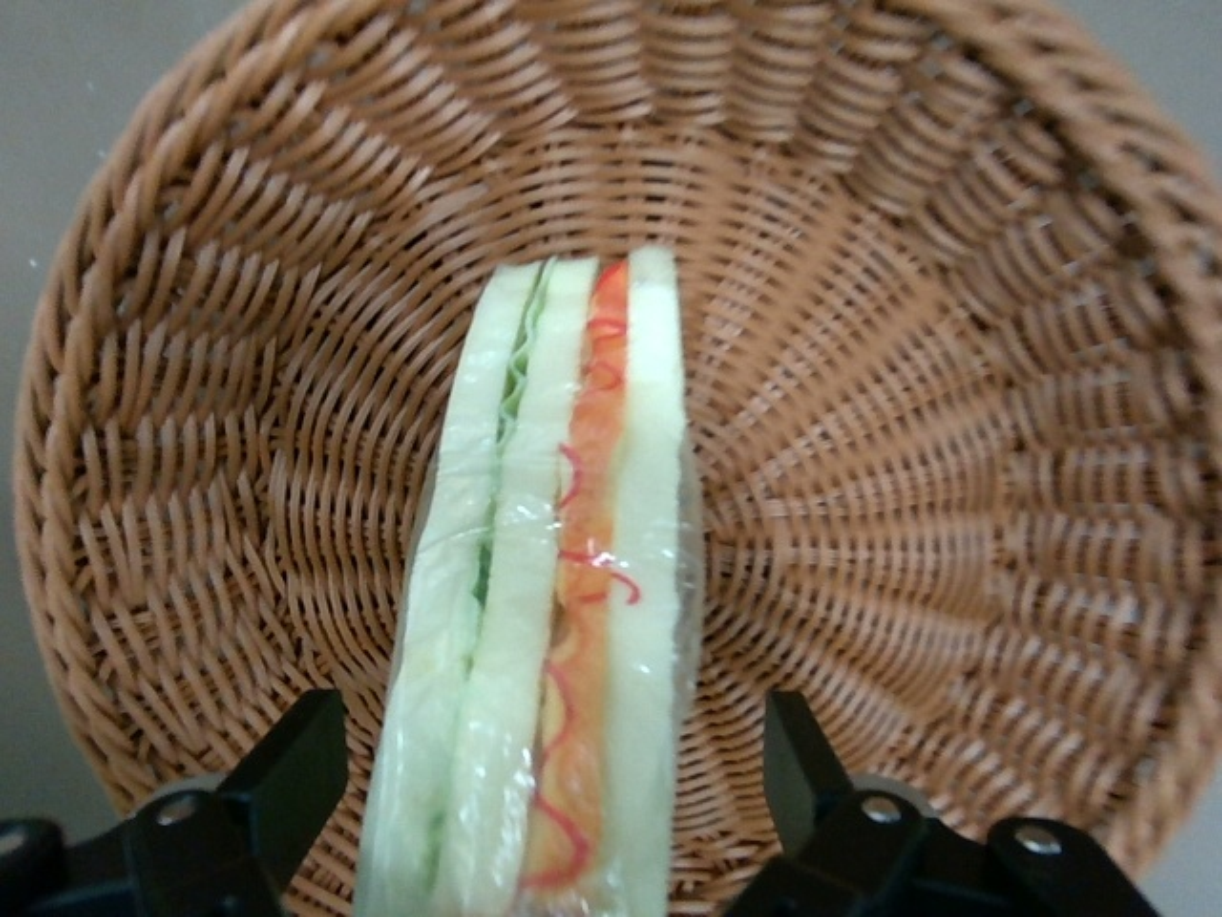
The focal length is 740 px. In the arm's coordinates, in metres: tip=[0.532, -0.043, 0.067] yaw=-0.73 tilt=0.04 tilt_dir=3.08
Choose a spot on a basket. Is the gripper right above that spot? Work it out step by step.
Basket: at (936, 384)
Where the gripper would land: (561, 705)
Error right in the picture ≈ 0.098 m
Error up in the picture ≈ 0.066 m
Picture right, in the arm's axes = (cos(yaw), sin(yaw)) = (cos(-0.73), sin(-0.73)) = (0.745, -0.667)
Picture up, in the arm's axes = (-sin(yaw), cos(yaw)) = (0.667, 0.745)
Move = error right × picture right + error up × picture up = 0.098 × (0.745, -0.667) + 0.066 × (0.667, 0.745) = (0.117, -0.016) m
Target = tip + move = (0.532, -0.043) + (0.117, -0.016) = (0.649, -0.059) m
Length of the move = √(0.117² + (-0.016)²) = 0.118 m
Lined up (within 0.02 m)? 0.118 ≥ 0.02, so no
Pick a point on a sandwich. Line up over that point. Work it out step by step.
Sandwich: at (554, 572)
Where the gripper would land: (561, 705)
Error right in the picture ≈ 0.002 m
Error up in the picture ≈ 0.040 m
Picture right, in the arm's axes = (cos(yaw), sin(yaw)) = (cos(-0.73), sin(-0.73)) = (0.745, -0.667)
Picture up, in the arm's axes = (-sin(yaw), cos(yaw)) = (0.667, 0.745)
Move = error right × picture right + error up × picture up = 0.002 × (0.745, -0.667) + 0.040 × (0.667, 0.745) = (0.028, 0.028) m
Target = tip + move = (0.532, -0.043) + (0.028, 0.028) = (0.560, -0.015) m
Length of the move = √(0.028² + 0.028²) = 0.040 m
Lined up before moving (within 0.02 m)? 0.040 ≥ 0.02, so no
